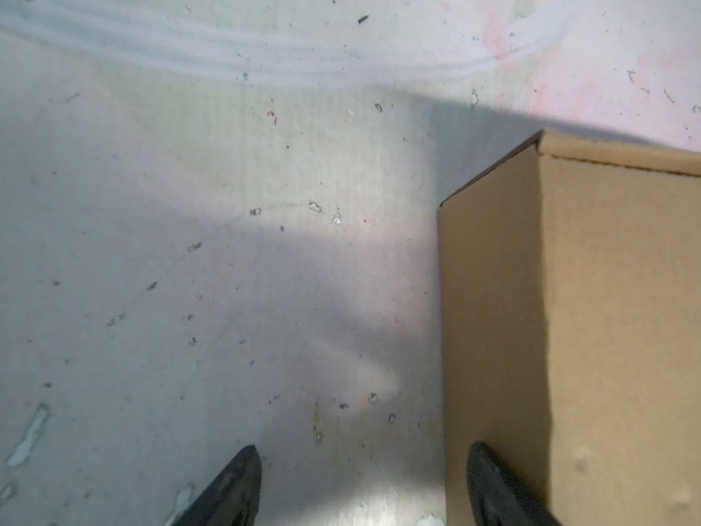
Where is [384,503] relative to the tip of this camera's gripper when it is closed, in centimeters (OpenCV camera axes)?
(1.0, 2.6, 1.4)

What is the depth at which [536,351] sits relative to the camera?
7.2 cm

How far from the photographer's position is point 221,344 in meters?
0.10

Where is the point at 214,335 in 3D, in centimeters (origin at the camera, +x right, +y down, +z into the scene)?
(-4.6, 2.3, 10.0)

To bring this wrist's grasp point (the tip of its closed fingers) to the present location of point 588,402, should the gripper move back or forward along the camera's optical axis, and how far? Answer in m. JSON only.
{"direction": "back", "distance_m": 0.019}

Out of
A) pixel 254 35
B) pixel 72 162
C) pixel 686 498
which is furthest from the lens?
pixel 254 35

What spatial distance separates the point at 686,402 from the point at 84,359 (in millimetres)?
180

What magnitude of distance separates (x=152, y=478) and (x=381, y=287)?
0.10 m

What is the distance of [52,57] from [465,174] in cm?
15.1

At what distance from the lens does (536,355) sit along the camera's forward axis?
2.85 inches

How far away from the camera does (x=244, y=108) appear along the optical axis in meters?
0.12

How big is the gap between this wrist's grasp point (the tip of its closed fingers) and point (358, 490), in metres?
0.02

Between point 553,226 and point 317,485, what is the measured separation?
0.11 m

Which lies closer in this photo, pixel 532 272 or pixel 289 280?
pixel 532 272

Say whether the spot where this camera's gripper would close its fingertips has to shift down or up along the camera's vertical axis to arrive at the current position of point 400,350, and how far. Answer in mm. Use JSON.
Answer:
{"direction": "up", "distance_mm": 25}

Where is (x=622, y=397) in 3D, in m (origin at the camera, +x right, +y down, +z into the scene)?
(0.073, 0.033, 0.073)

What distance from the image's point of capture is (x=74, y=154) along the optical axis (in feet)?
0.33

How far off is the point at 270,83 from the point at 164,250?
69 millimetres

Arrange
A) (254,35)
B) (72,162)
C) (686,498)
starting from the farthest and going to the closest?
(254,35)
(72,162)
(686,498)

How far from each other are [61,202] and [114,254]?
2.1cm

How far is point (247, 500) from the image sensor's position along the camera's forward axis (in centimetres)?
7.8

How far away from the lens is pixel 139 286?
0.10 meters

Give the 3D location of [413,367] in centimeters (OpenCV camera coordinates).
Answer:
(2.5, 4.0, 11.4)

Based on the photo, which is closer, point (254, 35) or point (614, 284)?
point (614, 284)

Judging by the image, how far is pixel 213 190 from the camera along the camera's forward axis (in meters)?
0.11

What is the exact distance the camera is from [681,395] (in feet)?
0.26

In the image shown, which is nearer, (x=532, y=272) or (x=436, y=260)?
(x=532, y=272)
